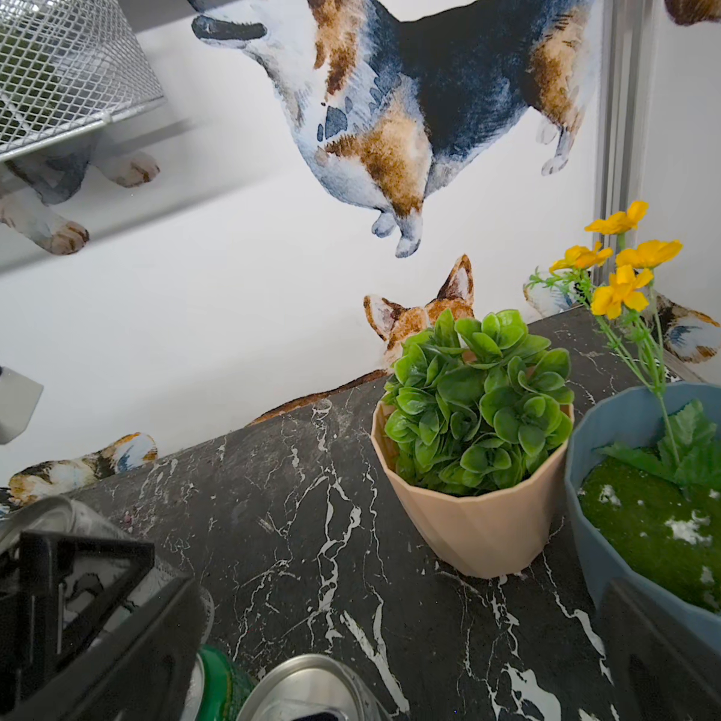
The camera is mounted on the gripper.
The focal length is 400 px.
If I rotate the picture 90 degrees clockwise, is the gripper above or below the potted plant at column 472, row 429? Above.
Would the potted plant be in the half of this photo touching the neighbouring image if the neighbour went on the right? Yes.
